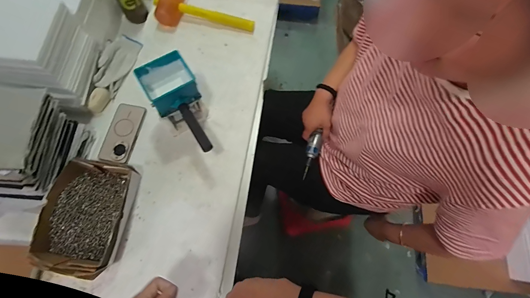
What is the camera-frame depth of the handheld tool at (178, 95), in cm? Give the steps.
Opposite edges: (155, 58), (209, 151)
Physical span across the line of sight ~ 26.0 cm
Span in pixels = sqrt((209 - 155)**2 + (151 - 58)**2) = 108 px
Focal length ~ 270 px
Depth = focal length * physical span / span in pixels = 270 * 26.0 / 108 = 65.0 cm
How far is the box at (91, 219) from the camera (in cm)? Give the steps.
Opposite edges: (103, 160), (63, 275)
Physical span across the line of sight ~ 27.9 cm
Span in pixels = sqrt((103 - 63)**2 + (275 - 160)**2) = 122 px
Depth = focal length * physical span / span in pixels = 270 * 27.9 / 122 = 61.7 cm
